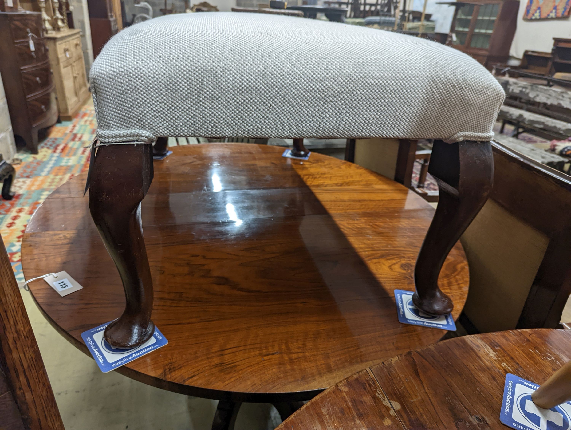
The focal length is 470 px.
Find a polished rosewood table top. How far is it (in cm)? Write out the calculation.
Position in the image: (251, 270)
Edges: (25, 266), (467, 277)
Span in the image = √((467 - 25)² + (277 - 266)²) = 442 px
True span ≈ 90.0 cm
Depth = focal length × true span / span in the image = 470 × 90.0 / 442 = 95.7 cm
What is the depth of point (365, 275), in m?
0.957
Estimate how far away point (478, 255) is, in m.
1.199
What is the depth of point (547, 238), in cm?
93.6
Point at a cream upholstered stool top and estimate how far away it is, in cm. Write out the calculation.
Position in the image: (280, 104)
Edges: (97, 132), (499, 104)
Span in the image = √((499 - 97)² + (132 - 104)²) = 403 px
True span ≈ 55.5 cm
Depth = focal length × true span / span in the image = 470 × 55.5 / 403 = 64.7 cm
